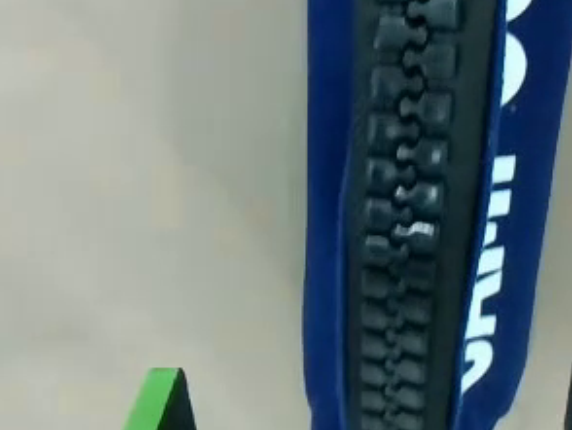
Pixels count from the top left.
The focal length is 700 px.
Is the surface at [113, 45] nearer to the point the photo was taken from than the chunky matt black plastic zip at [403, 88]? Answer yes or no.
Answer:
no
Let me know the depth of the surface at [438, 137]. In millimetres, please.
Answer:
118 mm
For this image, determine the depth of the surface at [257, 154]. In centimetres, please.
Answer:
24.0 cm
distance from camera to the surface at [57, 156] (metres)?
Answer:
0.264 m
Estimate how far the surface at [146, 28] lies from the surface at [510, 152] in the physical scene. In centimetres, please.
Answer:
12.3 cm
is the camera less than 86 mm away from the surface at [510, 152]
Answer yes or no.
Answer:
no
